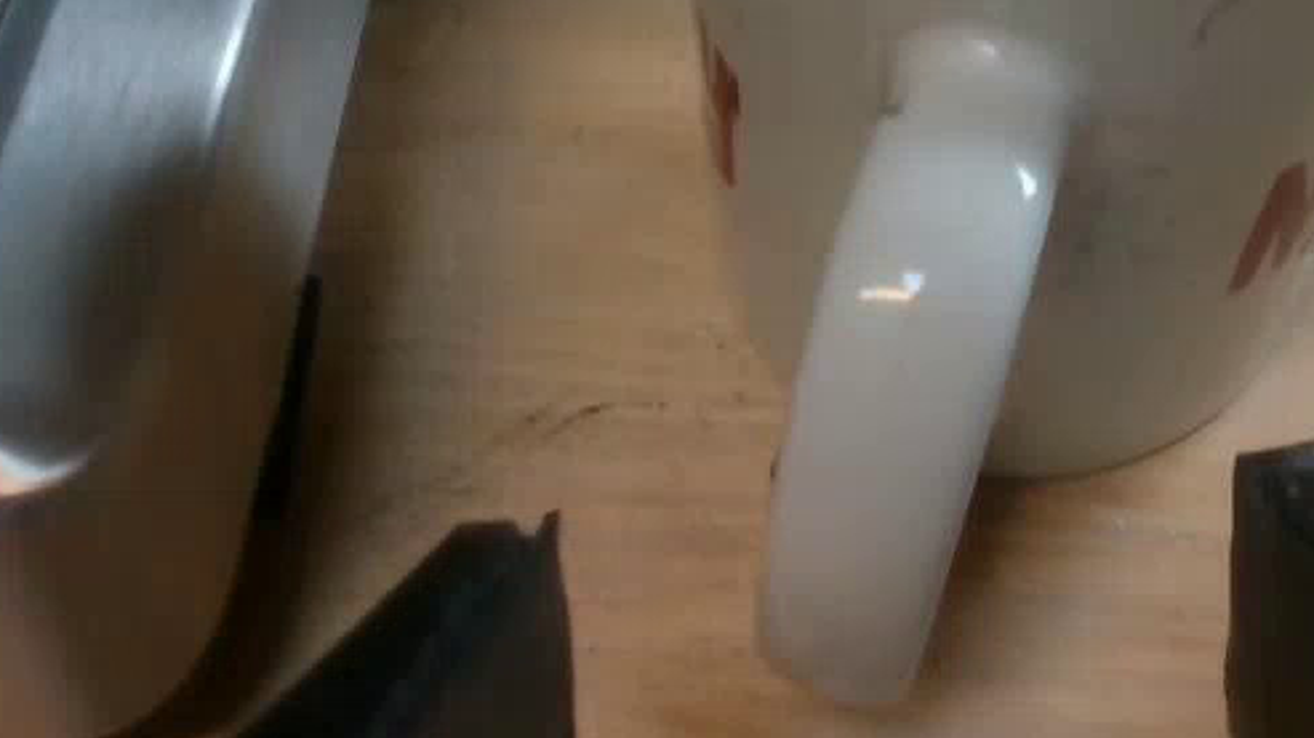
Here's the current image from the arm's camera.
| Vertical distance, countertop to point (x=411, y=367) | 0.0 inches |
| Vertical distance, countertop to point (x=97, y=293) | 2.1 inches |
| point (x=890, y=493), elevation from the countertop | 2.7 inches |
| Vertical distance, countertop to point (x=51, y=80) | 2.2 inches |
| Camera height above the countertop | 7.4 inches |
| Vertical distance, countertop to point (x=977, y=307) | 3.2 inches |
